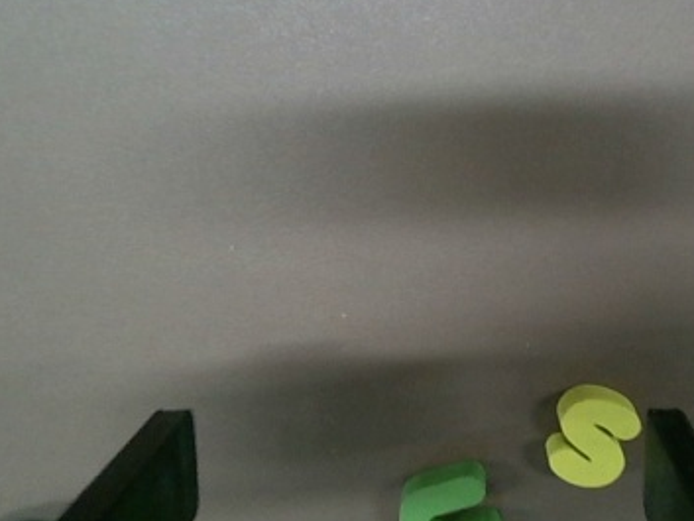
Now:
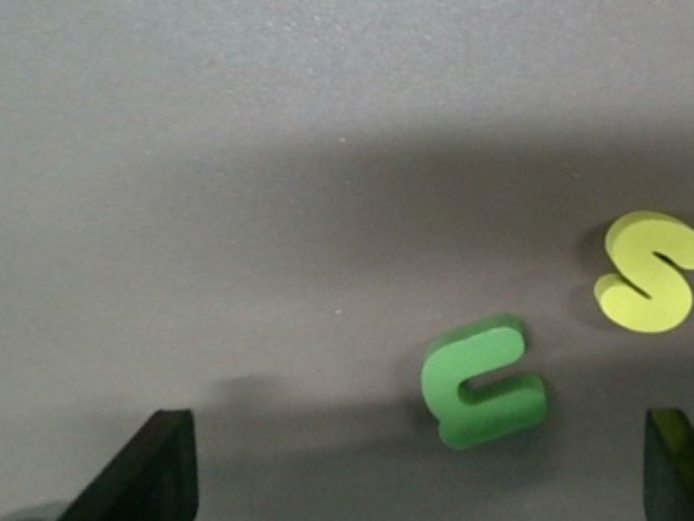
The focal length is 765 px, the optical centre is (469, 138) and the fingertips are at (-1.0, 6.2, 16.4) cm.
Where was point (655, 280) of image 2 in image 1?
[595, 446]
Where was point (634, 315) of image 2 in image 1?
[575, 473]
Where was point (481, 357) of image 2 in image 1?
[449, 500]
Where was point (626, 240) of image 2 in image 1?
[573, 414]
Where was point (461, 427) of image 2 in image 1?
out of view
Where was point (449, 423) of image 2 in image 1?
out of view
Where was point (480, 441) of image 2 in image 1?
out of view
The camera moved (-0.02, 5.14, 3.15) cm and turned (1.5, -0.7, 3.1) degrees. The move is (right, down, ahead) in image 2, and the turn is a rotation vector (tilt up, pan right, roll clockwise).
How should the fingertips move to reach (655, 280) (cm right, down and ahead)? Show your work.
Same point in image 1: (595, 446)
Lens distortion: small
Without the rotation = (595, 446) rotated by (-1.5, 0.7, -3.1) degrees = (623, 463)
Shift in y = 463 - 280 = 183 px
Pixels from centre = 463 - 138 = 325 px
Depth = (focal length · move down - pixels from centre · move ahead) / shift = (765 · 5.14 - 325 · 3.15) / 183 = (3932.1 - 1023.75) / 183 = 2908.35 / 183 = 15.9 cm
Right of the camera = (x - centre x) · depth / focal length = (655 - 469) · 15.9 / 765 = 3.9 cm
Down from the camera = (y - centre y) · depth / focal length = (280 - 138) · 15.9 / 765 = 3.0 cm
From the fingertips = (right, down, depth) - fingertips = (3.9, 3.0, 15.9) - (-1.0, 6.2, 16.4) = (4.9, -3.2, -0.5) cm
If I closed now, would that point be between the fingertips? no
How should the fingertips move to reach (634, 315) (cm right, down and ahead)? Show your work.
Same point in image 1: (575, 473)
Lens distortion: small
Without the rotation = (575, 473) rotated by (-1.5, 0.7, -3.1) degrees = (605, 491)
Shift in y = 491 - 315 = 176 px
Pixels from centre = 491 - 138 = 353 px
Depth = (focal length · move down - pixels from centre · move ahead) / shift = (765 · 5.14 - 353 · 3.15) / 176 = (3932.1 - 1111.95) / 176 = 2820.15 / 176 = 16.0 cm
Right of the camera = (x - centre x) · depth / focal length = (634 - 469) · 16.0 / 765 = 3.5 cm
Down from the camera = (y - centre y) · depth / focal length = (315 - 138) · 16.0 / 765 = 3.7 cm
From the fingertips = (right, down, depth) - fingertips = (3.5, 3.7, 16.0) - (-1.0, 6.2, 16.4) = (4.5, -2.5, -0.4) cm
If I closed now, would that point be between the fingertips? no
